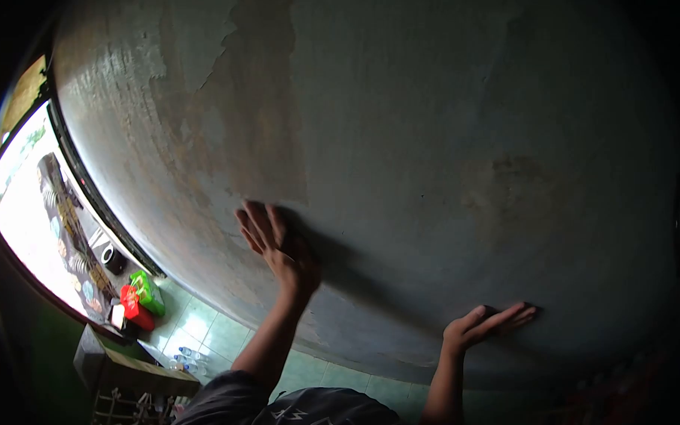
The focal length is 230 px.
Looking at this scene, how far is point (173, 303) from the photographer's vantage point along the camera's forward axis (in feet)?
4.315

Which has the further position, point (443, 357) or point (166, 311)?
point (166, 311)

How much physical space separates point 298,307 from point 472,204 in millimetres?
296

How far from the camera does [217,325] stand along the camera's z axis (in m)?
1.338

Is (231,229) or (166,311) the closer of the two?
(231,229)

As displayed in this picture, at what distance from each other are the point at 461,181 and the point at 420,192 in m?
0.041

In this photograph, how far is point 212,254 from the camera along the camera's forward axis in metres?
0.521

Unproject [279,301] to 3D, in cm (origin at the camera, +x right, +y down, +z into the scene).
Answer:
(-9.8, 14.4, 34.5)

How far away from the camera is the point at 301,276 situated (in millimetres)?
324

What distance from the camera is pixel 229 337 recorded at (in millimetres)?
1314

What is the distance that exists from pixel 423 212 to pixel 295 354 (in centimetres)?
142.0

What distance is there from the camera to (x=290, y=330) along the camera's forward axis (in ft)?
1.172

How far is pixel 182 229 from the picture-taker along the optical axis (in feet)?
1.616

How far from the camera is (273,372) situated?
337 millimetres

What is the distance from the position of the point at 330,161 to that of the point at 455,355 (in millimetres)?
396

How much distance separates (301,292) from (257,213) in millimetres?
140

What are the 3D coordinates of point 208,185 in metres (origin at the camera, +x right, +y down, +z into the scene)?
(-0.198, -0.043, 0.306)

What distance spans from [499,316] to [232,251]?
52.9 cm

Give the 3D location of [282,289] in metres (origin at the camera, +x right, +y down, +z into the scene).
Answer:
(-0.092, 0.121, 0.344)

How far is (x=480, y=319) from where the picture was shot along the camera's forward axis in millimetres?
292
